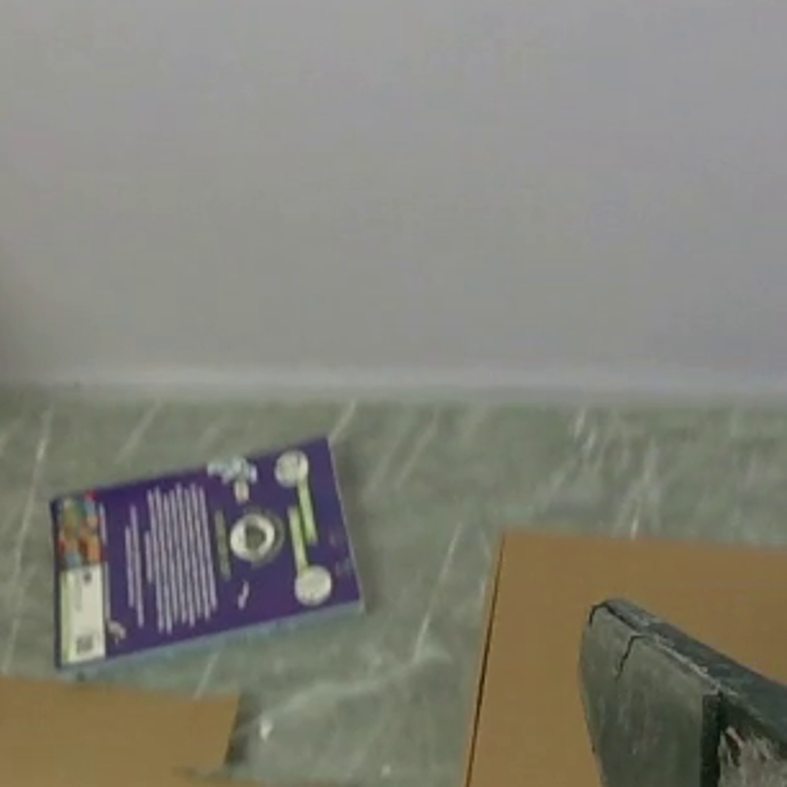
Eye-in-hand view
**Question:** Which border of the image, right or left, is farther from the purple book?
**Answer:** Right

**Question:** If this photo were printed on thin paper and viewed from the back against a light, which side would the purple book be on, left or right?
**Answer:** Right

